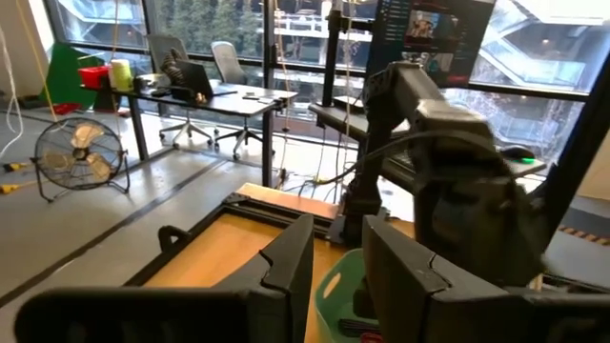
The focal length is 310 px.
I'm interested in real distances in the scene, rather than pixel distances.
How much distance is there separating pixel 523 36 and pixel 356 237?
3.116 meters

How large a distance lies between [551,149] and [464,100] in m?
0.971

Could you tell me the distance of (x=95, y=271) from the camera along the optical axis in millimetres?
1800

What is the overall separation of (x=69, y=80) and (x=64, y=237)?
2.611 m

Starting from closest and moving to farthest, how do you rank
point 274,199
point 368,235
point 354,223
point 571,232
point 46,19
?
point 368,235
point 354,223
point 274,199
point 571,232
point 46,19

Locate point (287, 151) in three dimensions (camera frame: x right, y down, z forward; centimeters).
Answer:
(-22.3, -24.4, 335.0)

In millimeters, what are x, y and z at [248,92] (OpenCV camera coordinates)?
(-490, -671, 2533)

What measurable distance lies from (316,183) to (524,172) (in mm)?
1687

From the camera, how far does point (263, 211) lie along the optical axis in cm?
88.2

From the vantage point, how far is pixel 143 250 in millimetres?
1997

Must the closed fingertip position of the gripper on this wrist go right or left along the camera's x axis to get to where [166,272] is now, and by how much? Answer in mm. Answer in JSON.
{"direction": "left", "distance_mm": 317}

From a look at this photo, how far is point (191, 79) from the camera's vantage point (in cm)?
235.2

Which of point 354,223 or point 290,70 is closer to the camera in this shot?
point 354,223

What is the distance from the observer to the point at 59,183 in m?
2.358

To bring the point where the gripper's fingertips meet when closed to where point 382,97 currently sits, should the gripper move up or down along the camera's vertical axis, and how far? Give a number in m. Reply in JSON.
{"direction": "up", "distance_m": 0.146}

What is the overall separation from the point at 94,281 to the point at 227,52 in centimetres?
244.8

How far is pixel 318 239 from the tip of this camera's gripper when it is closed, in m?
0.703

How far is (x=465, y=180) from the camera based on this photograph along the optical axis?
0.289 meters

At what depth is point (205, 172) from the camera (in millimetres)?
3035

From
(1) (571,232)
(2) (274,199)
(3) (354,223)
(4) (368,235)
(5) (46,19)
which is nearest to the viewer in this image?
(4) (368,235)

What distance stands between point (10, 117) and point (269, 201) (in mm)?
4799

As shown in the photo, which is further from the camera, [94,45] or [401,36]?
[94,45]

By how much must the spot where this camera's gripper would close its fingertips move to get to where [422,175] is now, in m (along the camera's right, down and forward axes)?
(0.109, -0.018, 0.209)

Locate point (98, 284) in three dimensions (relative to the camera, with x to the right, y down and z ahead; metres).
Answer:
(-1.175, 0.617, 1.713)

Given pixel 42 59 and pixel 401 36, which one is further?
pixel 42 59

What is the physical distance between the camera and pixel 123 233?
212.0 centimetres

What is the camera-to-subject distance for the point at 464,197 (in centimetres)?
27.6
